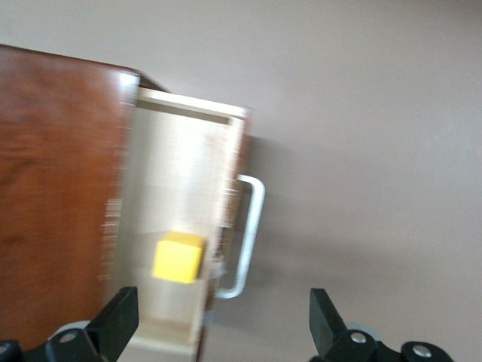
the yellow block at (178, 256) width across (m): 0.059
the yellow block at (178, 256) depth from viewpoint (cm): 36.2
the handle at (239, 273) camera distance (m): 0.535
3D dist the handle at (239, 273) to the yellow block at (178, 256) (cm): 20.2
